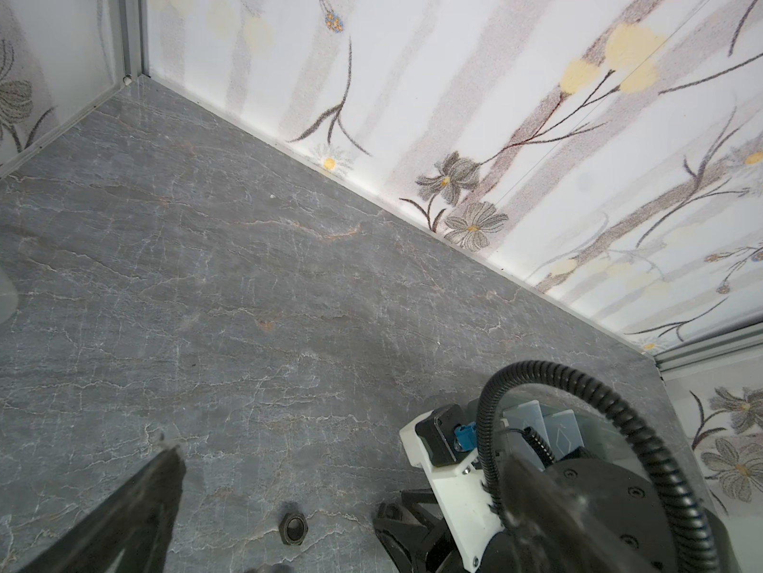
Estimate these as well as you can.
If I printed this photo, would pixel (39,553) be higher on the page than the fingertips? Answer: No.
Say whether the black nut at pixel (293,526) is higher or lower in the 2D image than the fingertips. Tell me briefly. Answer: The black nut at pixel (293,526) is lower in the 2D image.
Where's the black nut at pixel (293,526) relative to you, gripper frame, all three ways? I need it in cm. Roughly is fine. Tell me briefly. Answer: I'd say 4 centimetres to the left, 20 centimetres down and 9 centimetres forward.
